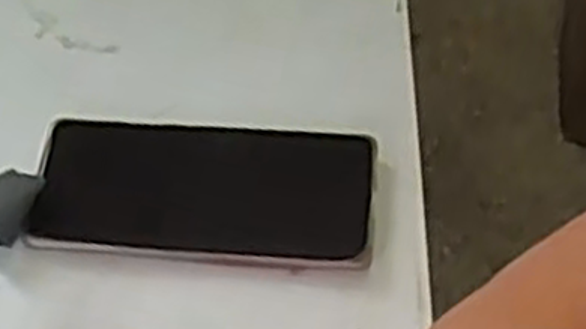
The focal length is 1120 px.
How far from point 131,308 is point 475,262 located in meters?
0.995

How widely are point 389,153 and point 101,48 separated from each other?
171mm

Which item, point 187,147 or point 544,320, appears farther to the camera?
point 187,147

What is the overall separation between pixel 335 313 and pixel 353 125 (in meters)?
0.102

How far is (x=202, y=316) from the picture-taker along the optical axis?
50.6 centimetres

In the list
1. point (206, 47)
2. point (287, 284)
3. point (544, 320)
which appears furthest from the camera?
point (206, 47)

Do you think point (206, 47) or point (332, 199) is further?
point (206, 47)

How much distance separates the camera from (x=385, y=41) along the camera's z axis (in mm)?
601

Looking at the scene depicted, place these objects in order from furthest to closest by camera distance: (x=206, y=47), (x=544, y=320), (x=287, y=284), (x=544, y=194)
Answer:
(x=544, y=194)
(x=206, y=47)
(x=287, y=284)
(x=544, y=320)

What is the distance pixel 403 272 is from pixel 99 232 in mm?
142

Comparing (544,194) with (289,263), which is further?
(544,194)

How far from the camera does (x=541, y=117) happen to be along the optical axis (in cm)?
160.9

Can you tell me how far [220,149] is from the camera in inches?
21.81

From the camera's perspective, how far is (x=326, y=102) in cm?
56.4

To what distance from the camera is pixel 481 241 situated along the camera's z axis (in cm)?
145.9

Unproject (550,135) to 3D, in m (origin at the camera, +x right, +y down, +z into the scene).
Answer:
(0.367, -0.041, 1.591)

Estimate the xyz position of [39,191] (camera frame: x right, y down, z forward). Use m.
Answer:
(-0.118, 0.013, 0.522)

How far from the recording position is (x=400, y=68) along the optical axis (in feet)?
1.940

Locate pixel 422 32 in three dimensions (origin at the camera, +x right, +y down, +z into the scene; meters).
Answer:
(0.191, -0.194, 1.645)

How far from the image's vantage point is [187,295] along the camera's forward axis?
51.2 centimetres

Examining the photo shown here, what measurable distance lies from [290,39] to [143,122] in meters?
0.091

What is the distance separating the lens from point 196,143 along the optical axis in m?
0.555

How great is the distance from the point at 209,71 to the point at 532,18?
49.62 inches
